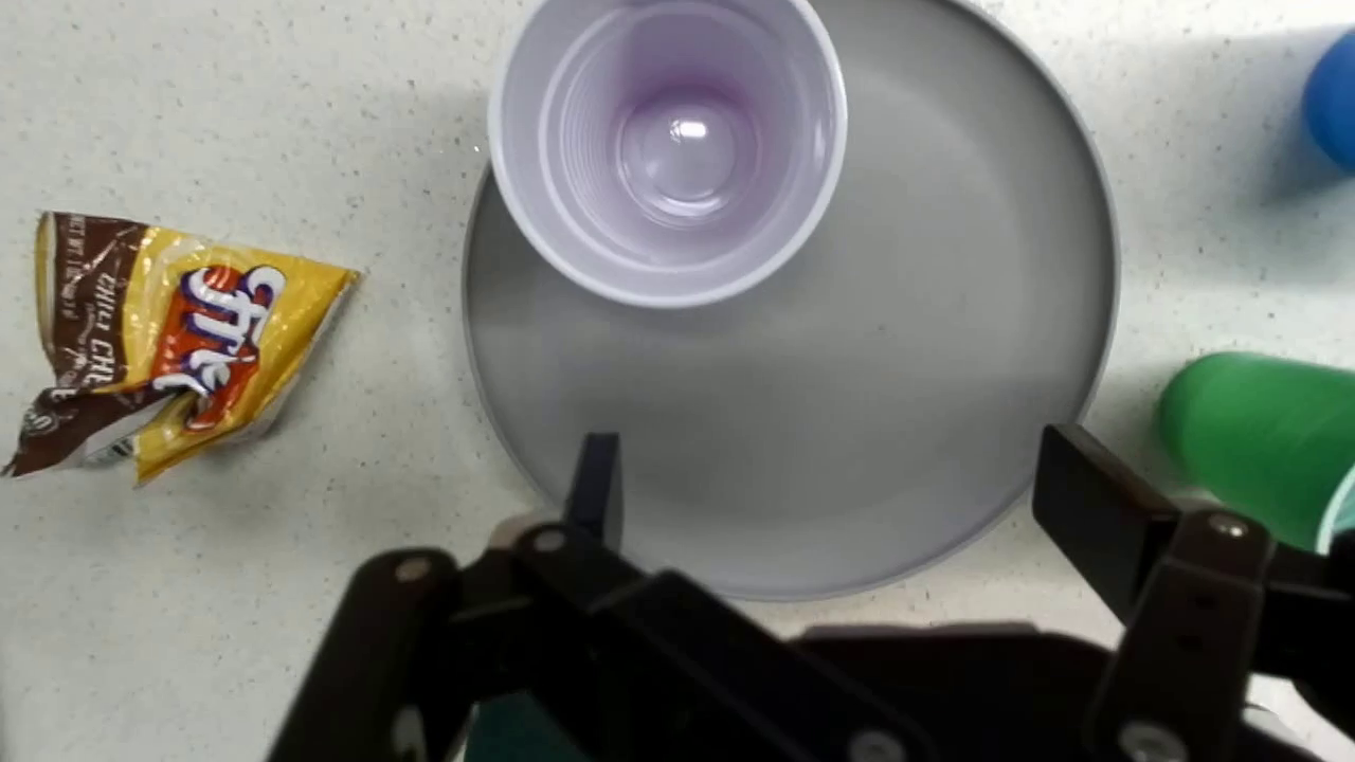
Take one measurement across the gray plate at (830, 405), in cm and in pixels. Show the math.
Actual span ~ 26.8 cm
Opposite edges: (524, 469), (1097, 164)
Span in the image = sqrt((1097 - 524)**2 + (469 - 164)**2) = 649 px
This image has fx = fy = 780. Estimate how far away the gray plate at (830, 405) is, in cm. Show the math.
Distance from the camera = focal length * actual span / span in the image = 780 * 26.8 / 649 = 32.2 cm
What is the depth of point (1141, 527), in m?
0.125
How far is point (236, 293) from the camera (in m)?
0.312
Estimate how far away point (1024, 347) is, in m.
0.326
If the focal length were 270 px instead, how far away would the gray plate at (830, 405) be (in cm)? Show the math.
Distance from the camera = focal length * actual span / span in the image = 270 * 26.8 / 649 = 11.1 cm
